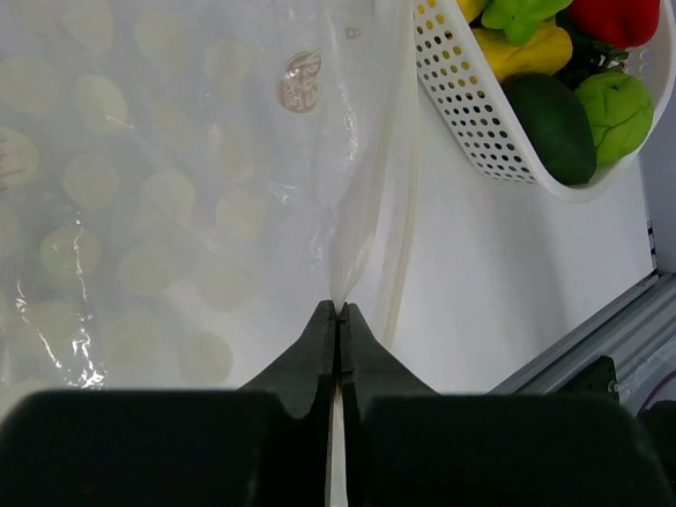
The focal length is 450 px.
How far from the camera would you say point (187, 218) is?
0.958ft

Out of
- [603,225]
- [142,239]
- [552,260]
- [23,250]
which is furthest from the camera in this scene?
[603,225]

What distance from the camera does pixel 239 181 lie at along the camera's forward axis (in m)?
0.31

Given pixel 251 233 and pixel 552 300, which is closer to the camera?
pixel 251 233

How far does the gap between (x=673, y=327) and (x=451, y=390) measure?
0.41 metres

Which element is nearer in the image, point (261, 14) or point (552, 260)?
point (261, 14)

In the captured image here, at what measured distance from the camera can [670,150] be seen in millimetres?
559

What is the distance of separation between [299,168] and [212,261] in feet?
0.30

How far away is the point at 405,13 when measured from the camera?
0.33m

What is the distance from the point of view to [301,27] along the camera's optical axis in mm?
320

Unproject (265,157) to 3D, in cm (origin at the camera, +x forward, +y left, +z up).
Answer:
(31.5, 5.0, 6.7)

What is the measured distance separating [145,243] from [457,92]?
0.24 m

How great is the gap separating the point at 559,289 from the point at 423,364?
0.20 metres

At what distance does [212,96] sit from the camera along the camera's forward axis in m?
0.30

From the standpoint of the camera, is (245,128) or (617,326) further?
(617,326)

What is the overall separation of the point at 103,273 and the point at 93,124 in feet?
0.29

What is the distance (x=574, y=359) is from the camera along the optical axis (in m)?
0.50

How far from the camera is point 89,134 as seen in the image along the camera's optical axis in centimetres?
26.4

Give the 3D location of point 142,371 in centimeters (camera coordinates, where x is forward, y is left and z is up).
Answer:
(28.2, 12.2, -7.4)

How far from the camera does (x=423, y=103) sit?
37.3cm

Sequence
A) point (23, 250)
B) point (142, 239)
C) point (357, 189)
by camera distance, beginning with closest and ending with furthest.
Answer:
point (23, 250), point (142, 239), point (357, 189)

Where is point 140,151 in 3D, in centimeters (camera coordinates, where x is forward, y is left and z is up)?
(27.7, 12.1, 6.2)

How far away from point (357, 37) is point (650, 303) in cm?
51.8
